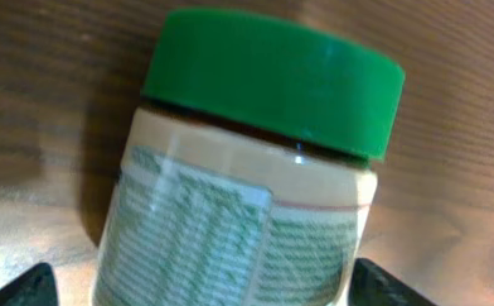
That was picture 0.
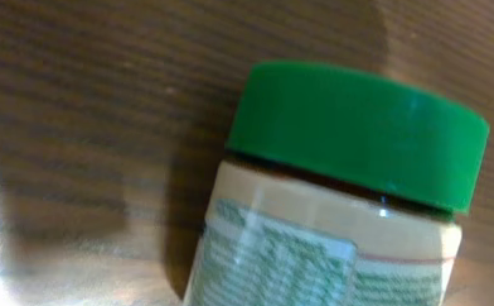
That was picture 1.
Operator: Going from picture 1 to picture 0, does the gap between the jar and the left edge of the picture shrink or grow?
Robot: shrink
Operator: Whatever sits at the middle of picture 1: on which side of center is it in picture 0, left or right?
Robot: left
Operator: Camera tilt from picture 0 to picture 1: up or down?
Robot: up
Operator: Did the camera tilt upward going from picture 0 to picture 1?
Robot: yes
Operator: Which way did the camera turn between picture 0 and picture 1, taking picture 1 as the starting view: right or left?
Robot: right
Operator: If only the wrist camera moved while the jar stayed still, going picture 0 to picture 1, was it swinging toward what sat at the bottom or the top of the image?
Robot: the top
